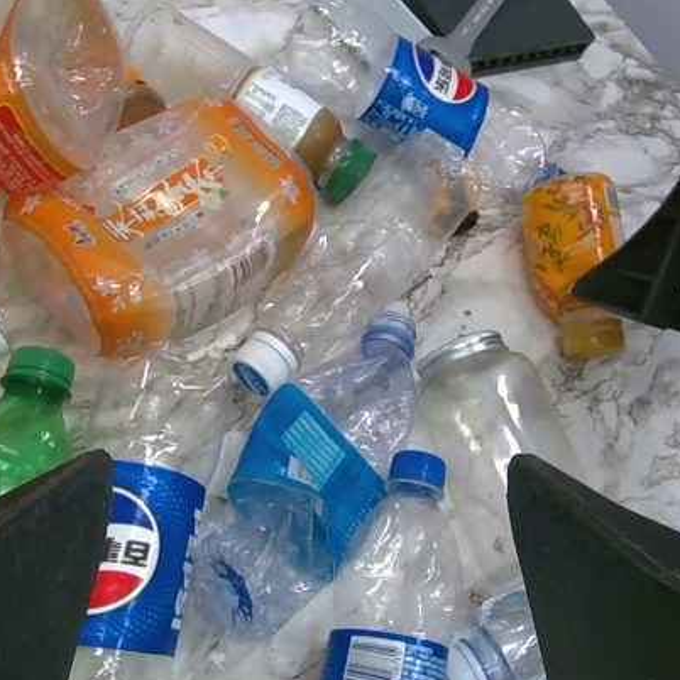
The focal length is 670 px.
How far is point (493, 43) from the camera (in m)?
0.53
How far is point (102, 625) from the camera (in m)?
0.26
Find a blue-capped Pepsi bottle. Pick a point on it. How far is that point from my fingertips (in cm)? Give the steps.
Where the fingertips would meet: pixel (308, 469), depth ≈ 14.9 cm
Blue-capped Pepsi bottle: pixel (342, 54), depth ≈ 41.9 cm
Ahead = object depth − fingertip depth = 41.9 − 14.9 = 27.0 cm
Right of the fingertips ≈ 0.9 cm
Down from the fingertips ≈ -22.9 cm
Total distance = √(ahead² + right² + down²) = √(27.0² + 0.9² + (-22.9)²) = 35.4 cm
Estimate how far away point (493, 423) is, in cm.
36.8
